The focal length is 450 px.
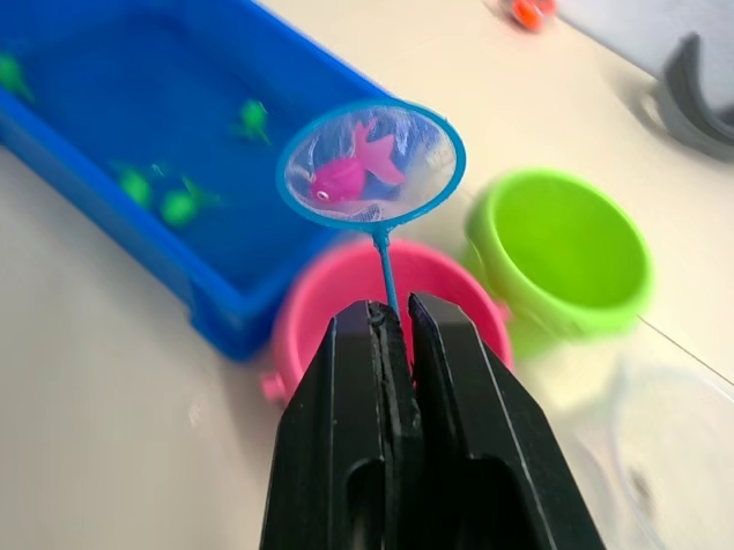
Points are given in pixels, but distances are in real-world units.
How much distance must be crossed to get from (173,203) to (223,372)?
11.5cm

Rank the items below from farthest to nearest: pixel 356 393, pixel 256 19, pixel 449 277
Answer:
pixel 256 19, pixel 449 277, pixel 356 393

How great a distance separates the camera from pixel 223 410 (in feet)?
0.858

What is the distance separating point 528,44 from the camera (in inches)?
22.82

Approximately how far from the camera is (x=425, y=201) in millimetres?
172

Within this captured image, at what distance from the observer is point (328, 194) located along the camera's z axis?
0.179 meters

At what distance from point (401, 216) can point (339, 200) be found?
2.6 cm

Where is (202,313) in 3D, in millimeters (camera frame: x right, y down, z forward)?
(-92, 22, 252)

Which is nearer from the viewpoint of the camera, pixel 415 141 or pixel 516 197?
pixel 415 141

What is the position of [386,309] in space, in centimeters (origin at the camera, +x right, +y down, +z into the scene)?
(0.4, 0.6, 8.4)

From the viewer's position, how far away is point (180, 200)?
0.973ft

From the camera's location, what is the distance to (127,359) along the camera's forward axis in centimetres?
26.2

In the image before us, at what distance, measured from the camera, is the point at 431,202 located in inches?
6.69

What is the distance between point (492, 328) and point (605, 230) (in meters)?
0.122

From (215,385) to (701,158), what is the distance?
61.6 centimetres

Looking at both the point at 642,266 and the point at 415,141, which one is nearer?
the point at 415,141

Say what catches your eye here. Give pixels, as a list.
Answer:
- pink fish [343, 172]
- net [372, 163]

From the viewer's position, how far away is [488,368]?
0.066m
